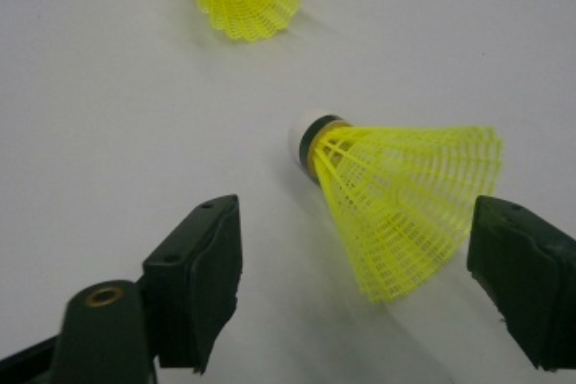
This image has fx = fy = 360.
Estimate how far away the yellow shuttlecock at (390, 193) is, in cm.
13.3
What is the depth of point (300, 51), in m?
0.21
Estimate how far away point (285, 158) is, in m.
0.16
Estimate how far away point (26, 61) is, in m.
0.18
